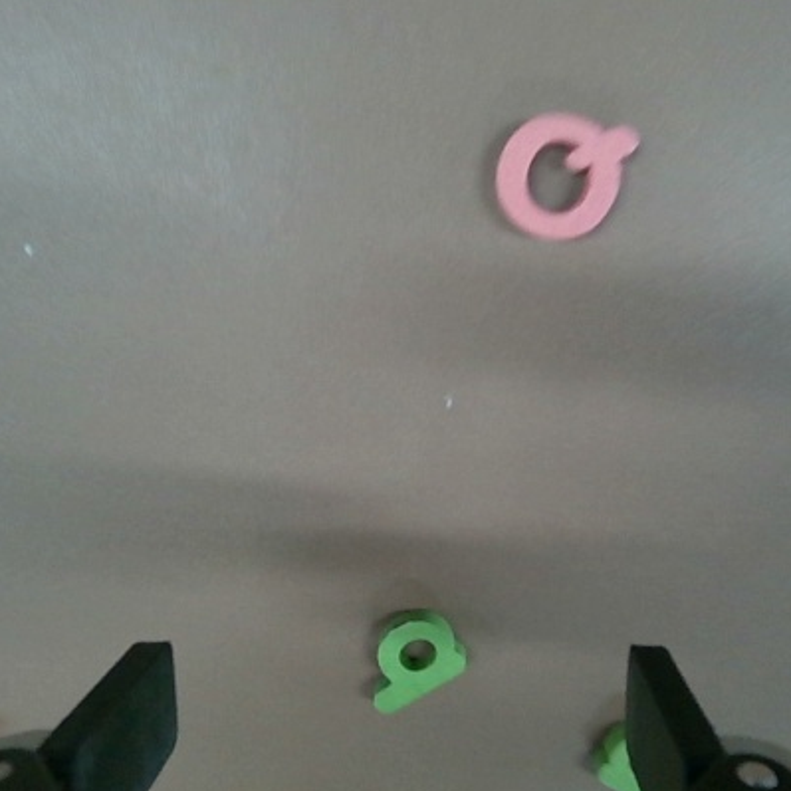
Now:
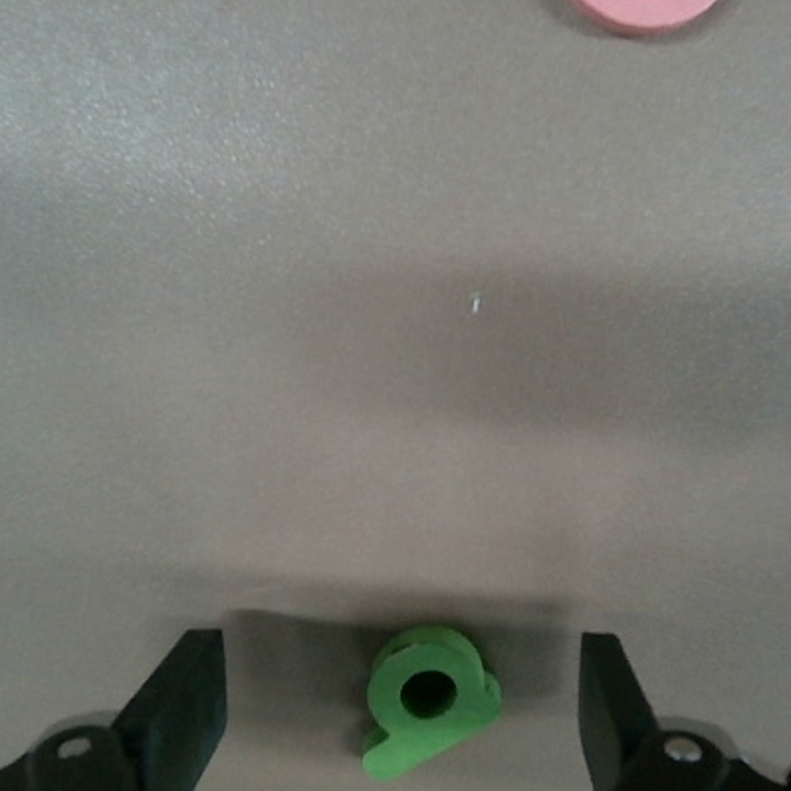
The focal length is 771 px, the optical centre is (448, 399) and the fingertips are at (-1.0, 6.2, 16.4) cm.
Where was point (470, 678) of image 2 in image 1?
[446, 644]
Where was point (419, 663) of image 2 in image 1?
[412, 634]
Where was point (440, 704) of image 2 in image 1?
[425, 661]
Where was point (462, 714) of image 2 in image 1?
[441, 668]
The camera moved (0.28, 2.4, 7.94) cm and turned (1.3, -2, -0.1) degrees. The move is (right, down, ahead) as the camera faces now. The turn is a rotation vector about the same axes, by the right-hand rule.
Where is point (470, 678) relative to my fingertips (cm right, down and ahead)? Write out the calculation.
Same point in image 1: (446, 644)
Lens distortion: small, but there's too little parallax to triangulate reliably
Depth by eye ~ 15.6 cm
Right of the camera = (x - centre x) * depth / focal length = (470 - 448) * 15.6 / 771 = 0.4 cm
Down from the camera = (y - centre y) * depth / focal length = (678 - 399) * 15.6 / 771 = 5.6 cm
Offset = (right, down, depth) - fingertips = (0.4, 5.6, 15.6) - (-1.0, 6.2, 16.4) = (1.4, -0.6, -0.8) cm
Between the fingers? yes
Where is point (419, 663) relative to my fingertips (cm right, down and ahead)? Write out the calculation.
Same point in image 1: (412, 634)
Lens distortion: small
Corrected for the turn = (412, 634) rotated by (-1.3, 2, 0.1) degrees = (438, 653)
Parallax in x = 438 - 419 = 19 px
Pixels from centre = 438 - 448 = -10 px
Depth = (focal length * move right - pixels from centre * move ahead) / parallax = (771 * 0.28 - (-10) * 7.94) / 19 = (215.88 - (-79.4)) / 19 = 295.28 / 19 = 15.5 cm
Right of the camera = (x - centre x) * depth / focal length = (419 - 448) * 15.5 / 771 = -0.6 cm
Down from the camera = (y - centre y) * depth / focal length = (663 - 399) * 15.5 / 771 = 5.3 cm
Offset = (right, down, depth) - fingertips = (-0.6, 5.3, 15.5) - (-1.0, 6.2, 16.4) = (0.4, -0.9, -0.9) cm
Between the fingers? yes
